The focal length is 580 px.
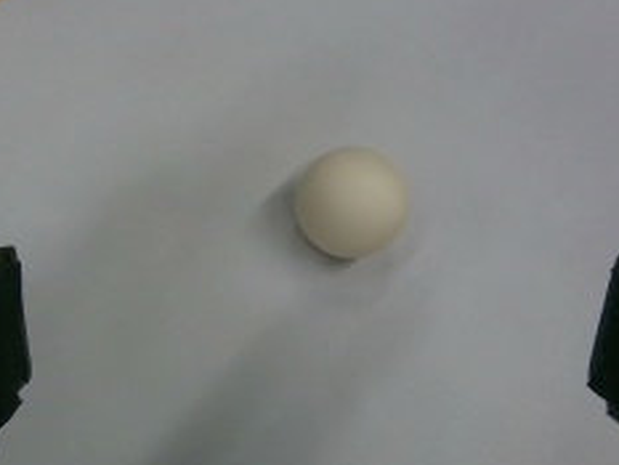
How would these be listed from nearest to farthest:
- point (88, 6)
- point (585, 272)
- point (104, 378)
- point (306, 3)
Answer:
point (104, 378) < point (585, 272) < point (88, 6) < point (306, 3)

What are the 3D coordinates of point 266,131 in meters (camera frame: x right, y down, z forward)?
(-0.019, -0.043, 0.247)

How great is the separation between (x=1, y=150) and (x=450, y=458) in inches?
8.01

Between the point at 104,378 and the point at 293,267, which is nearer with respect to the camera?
the point at 104,378

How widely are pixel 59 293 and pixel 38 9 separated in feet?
0.47

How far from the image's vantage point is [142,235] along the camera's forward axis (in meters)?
0.21

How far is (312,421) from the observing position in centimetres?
19.4

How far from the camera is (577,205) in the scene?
0.26 m

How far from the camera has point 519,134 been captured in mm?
270

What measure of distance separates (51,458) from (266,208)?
0.12 meters

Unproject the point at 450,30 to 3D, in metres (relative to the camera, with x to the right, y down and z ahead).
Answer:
(0.068, -0.099, 0.295)

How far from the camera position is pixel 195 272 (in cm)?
21.1

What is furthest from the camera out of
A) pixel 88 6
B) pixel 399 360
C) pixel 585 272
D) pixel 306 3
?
pixel 306 3

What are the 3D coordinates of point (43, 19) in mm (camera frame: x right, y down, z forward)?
(-122, -97, 255)

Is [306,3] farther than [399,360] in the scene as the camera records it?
Yes

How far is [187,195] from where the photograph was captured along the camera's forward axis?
22.6 cm

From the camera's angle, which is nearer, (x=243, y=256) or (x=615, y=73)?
(x=243, y=256)

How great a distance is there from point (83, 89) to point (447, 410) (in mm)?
194

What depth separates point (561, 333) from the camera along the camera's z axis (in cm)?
22.6

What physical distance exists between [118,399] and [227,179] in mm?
95

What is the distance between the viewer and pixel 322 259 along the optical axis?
223 millimetres

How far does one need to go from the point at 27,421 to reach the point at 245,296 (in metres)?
0.08

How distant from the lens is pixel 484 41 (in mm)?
296
